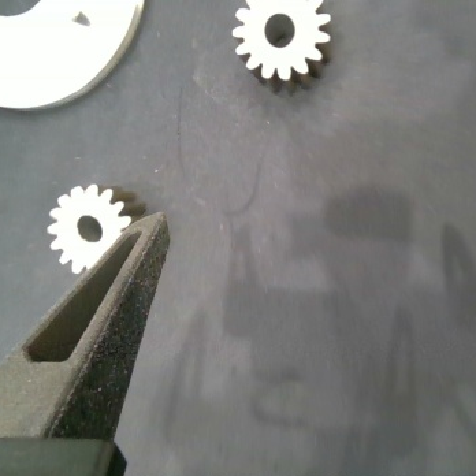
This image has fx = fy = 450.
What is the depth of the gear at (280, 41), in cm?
21.5
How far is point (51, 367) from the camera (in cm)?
7.5
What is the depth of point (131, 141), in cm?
23.3
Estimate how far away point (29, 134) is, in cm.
23.9
